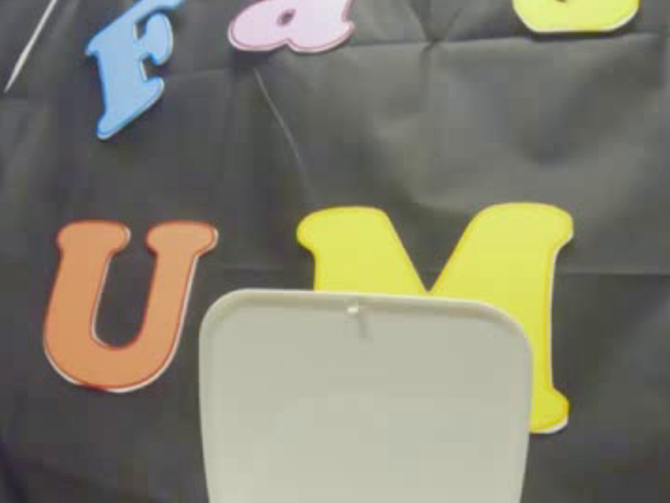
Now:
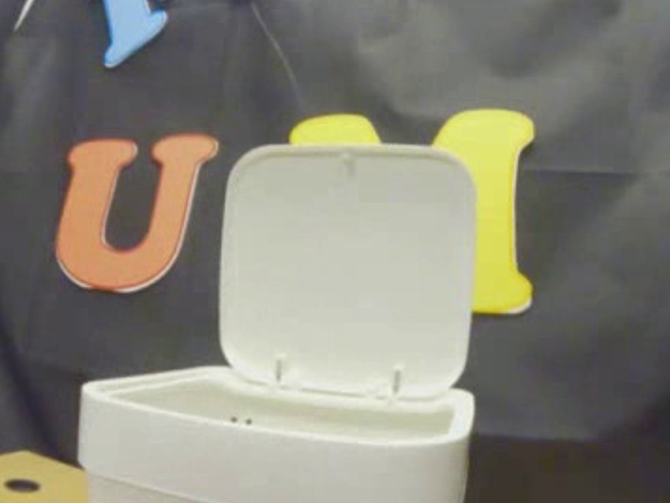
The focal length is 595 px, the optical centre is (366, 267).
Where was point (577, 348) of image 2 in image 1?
[618, 467]
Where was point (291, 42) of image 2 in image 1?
[299, 118]
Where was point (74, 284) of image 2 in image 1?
[62, 378]
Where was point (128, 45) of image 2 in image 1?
[122, 115]
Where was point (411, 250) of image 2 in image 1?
[446, 421]
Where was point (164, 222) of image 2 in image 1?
[158, 319]
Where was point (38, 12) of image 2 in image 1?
[29, 73]
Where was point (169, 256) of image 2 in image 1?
[164, 356]
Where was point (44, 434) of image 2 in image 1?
out of view
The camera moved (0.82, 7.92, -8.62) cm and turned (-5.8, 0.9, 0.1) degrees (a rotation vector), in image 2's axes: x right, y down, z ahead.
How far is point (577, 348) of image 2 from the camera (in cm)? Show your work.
Match in image 1: (618, 467)
Lens distortion: too large to triangulate
Depth ≈ 68.0 cm
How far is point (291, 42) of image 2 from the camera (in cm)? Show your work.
Match in image 1: (299, 118)
Lens distortion: too large to triangulate
Depth ≈ 89.3 cm
